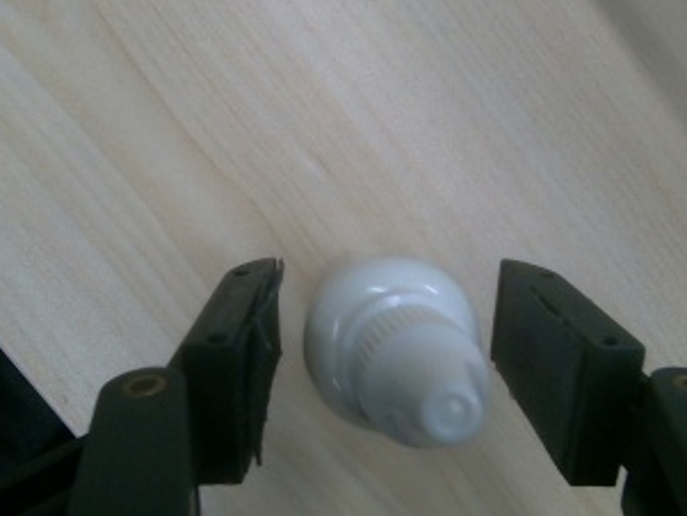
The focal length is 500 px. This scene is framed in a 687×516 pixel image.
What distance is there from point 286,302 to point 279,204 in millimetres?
26

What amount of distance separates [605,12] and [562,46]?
0.016 m

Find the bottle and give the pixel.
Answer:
(395, 348)

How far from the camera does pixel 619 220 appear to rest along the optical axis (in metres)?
0.139

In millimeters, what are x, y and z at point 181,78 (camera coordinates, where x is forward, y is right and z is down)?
(129, -42, -47)

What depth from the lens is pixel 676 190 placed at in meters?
0.140

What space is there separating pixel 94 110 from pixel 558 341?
0.121 metres

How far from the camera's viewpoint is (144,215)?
0.130 metres

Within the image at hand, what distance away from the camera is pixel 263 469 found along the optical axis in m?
0.134

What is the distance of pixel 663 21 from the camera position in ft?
0.454

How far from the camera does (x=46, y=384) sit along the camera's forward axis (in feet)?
0.422

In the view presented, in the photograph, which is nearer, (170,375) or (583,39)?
(170,375)

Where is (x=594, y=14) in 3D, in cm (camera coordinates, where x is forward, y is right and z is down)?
(13.7, 6.9, -6.7)

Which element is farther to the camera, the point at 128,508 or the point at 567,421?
the point at 567,421

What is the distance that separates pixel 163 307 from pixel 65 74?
65 mm

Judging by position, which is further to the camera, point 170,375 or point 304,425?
point 304,425

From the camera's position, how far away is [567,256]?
0.454 feet

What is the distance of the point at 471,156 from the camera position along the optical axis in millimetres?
136
